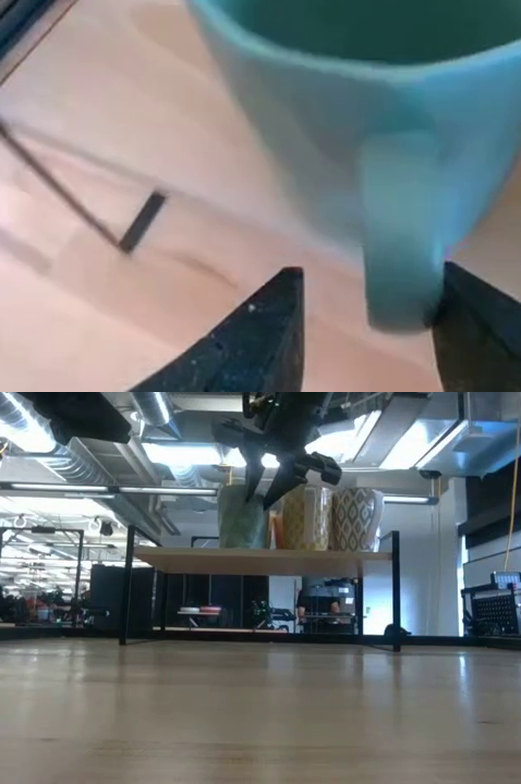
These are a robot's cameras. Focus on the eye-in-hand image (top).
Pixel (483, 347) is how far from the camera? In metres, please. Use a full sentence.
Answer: The camera is separated from pixel (483, 347) by 0.075 metres.
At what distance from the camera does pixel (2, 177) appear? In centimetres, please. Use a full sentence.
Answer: From the lens, pixel (2, 177) is about 41.9 centimetres away.
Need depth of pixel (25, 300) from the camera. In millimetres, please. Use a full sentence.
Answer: The camera is separated from pixel (25, 300) by 363 millimetres.
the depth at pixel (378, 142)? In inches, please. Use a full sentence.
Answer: Along the camera's viewing axis, pixel (378, 142) is 3.7 inches out.
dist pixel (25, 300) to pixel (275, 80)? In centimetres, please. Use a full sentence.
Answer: In the real scene, pixel (25, 300) and pixel (275, 80) are separated by 32.2 centimetres, point to point.
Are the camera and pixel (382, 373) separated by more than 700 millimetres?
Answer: No.
